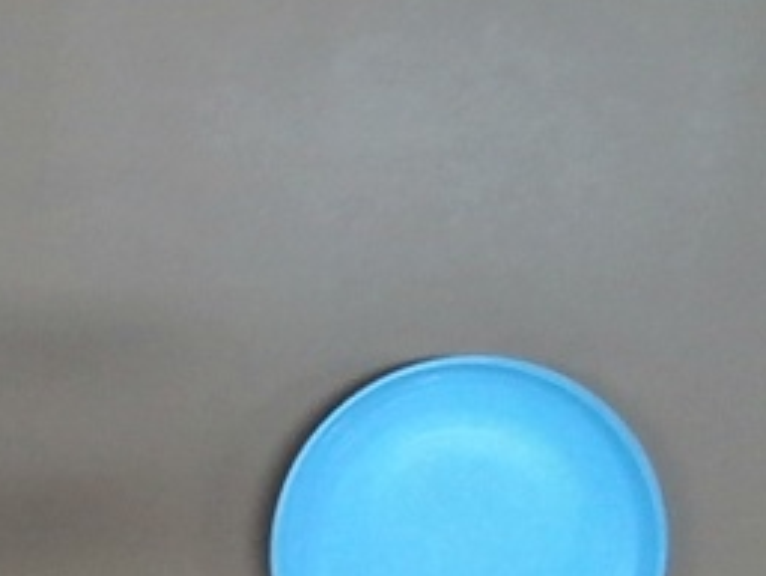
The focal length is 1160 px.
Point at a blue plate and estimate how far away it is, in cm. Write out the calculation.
Location: (472, 520)
Edges: (272, 547), (666, 547)
Apparent size = 666 - 272 = 394 px
True size ≈ 19.7 cm
Depth = focal length * true size / apparent size = 1160 * 19.7 / 394 = 58.0 cm
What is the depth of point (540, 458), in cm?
58.8
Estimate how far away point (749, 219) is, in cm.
57.8
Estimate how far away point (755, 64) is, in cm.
56.9
